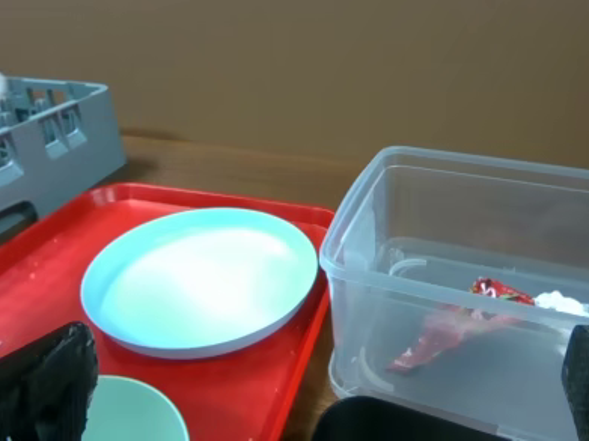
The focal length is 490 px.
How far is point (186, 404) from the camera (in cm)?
29.8
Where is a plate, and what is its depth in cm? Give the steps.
Pixel: (199, 282)
Edges: (82, 282), (312, 282)
Size in pixels = 312 − 82 = 230 px
Physical size ≈ 17.7 cm
Distance = focal length × physical size ÷ size in pixels = 490 × 17.7 ÷ 230 = 37.7 cm
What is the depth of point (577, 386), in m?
0.090
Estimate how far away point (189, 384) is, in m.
0.310
